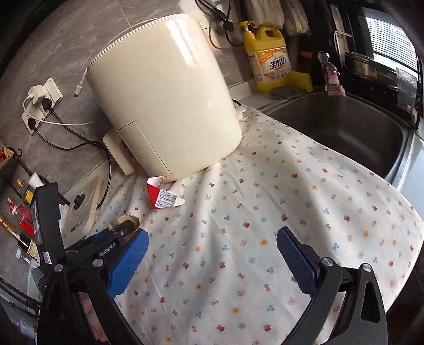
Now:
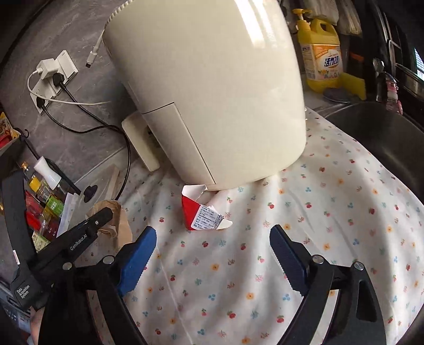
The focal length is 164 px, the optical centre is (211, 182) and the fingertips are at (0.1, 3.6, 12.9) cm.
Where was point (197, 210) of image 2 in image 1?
[158, 193]
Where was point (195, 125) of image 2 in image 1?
[150, 135]
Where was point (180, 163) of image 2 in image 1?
[145, 163]
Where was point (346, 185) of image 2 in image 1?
[272, 161]
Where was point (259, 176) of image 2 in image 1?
[203, 166]
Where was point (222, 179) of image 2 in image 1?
[176, 171]
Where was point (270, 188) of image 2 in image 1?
[212, 173]
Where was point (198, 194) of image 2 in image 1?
[159, 182]
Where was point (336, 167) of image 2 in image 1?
[265, 149]
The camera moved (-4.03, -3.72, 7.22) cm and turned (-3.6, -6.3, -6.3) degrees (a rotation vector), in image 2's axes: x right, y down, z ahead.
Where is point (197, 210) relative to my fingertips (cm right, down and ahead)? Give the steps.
In image 1: (158, 193)
Lens distortion: small
With the camera's turn undone = (158, 193) rotated by (3.6, 6.3, 6.3) degrees = (177, 178)
Parallax in y = 178 - 210 = -32 px
Pixels from centre = 178 - 182 = -4 px
Depth = (focal length × move down - pixels from centre × move ahead) / parallax = (164 × (-3.72) - (-4) × 7.22) / (-32) = (-610.08 - (-28.88)) / (-32) = -581.2 / (-32) = 18.2 cm
Right of the camera = (x - centre x) × depth / focal length = (197 - 211) × 18.2 / 164 = -1.6 cm
Down from the camera = (y - centre y) × depth / focal length = (210 - 182) × 18.2 / 164 = 3.1 cm
Offset = (right, down, depth) - fingertips = (-1.6, 3.1, 18.2) - (0.1, 3.6, 12.9) = (-1.7, -0.5, 5.3) cm
Between the fingers? no
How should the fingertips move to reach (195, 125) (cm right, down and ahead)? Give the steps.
In image 1: (150, 135)
Lens distortion: too large to triangulate
Depth by eye ≈ 14.7 cm
Right of the camera ≈ -1.5 cm
Down from the camera ≈ -5.3 cm
Offset = (right, down, depth) - fingertips = (-1.5, -5.3, 14.7) - (0.1, 3.6, 12.9) = (-1.6, -8.9, 1.8) cm
Between the fingers? no
